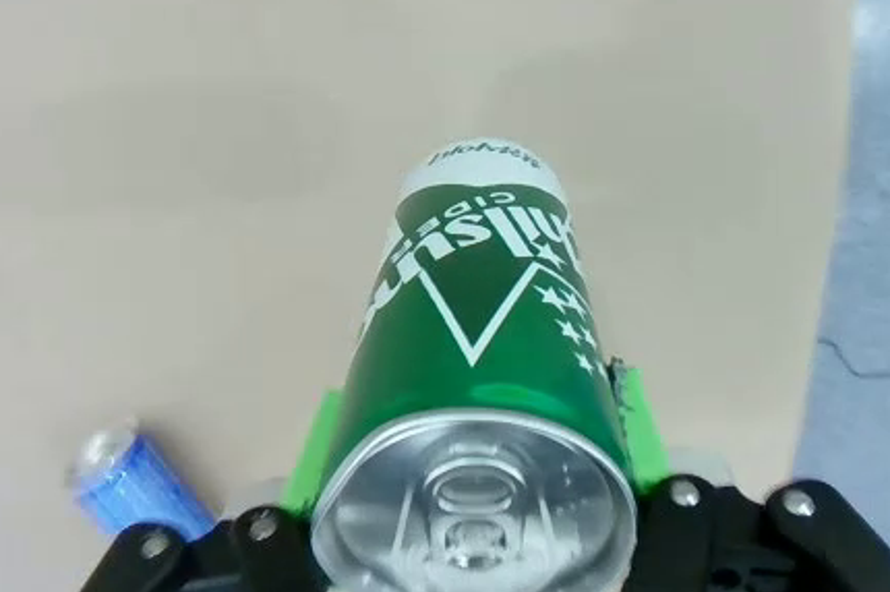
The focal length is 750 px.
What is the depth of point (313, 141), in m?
0.32
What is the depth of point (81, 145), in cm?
31.5
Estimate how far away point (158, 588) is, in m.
0.09
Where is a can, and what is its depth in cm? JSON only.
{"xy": [475, 504], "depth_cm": 10.6}
